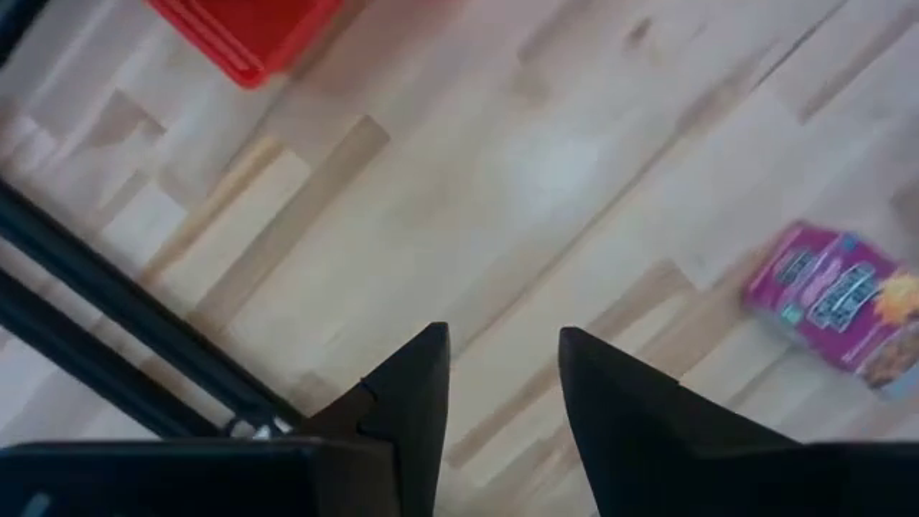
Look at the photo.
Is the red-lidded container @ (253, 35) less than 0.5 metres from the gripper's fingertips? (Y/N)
Y.

